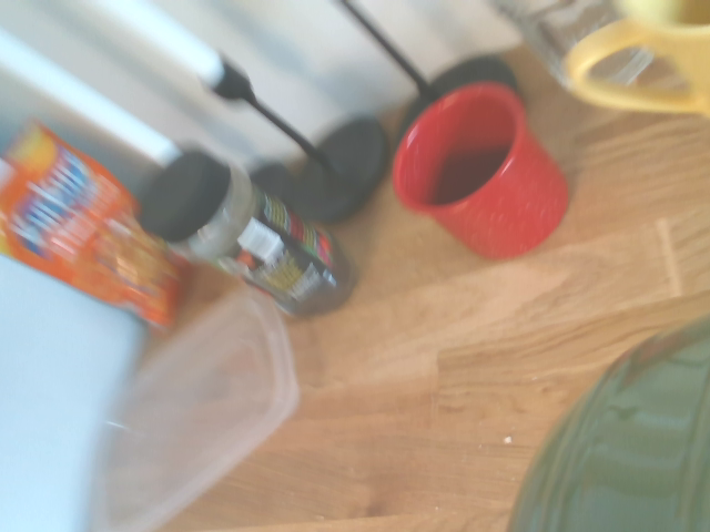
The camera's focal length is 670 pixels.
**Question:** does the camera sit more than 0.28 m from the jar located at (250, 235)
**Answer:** Yes.

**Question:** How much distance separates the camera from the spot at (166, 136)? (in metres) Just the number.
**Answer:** 0.675

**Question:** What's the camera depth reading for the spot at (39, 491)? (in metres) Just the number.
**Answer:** 0.573

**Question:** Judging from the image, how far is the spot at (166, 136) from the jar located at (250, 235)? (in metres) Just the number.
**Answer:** 0.278

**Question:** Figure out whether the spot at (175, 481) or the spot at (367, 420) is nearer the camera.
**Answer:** spot at (367, 420)

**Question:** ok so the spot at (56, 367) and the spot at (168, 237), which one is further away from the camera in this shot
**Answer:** spot at (56, 367)

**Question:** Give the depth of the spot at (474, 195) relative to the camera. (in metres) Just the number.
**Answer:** 0.379

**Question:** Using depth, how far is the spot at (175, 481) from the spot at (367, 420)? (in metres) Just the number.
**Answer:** 0.183

